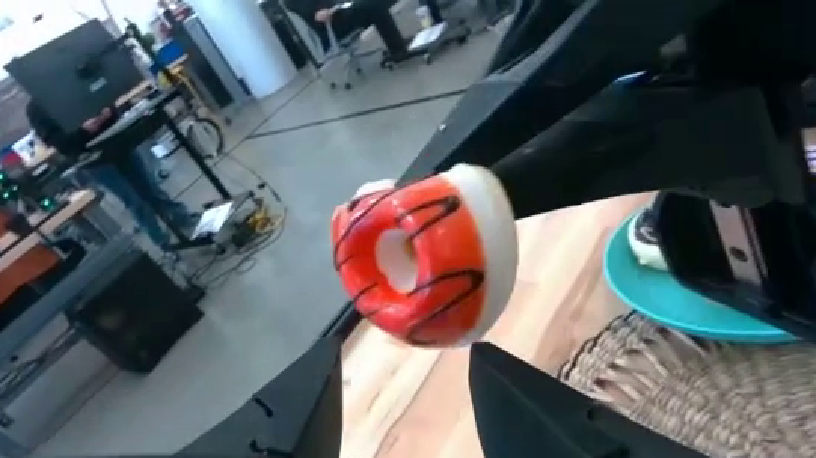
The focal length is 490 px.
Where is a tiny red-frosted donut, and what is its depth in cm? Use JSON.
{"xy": [426, 259], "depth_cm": 9.4}
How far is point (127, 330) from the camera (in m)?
2.575
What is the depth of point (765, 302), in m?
0.133
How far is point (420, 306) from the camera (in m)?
0.098
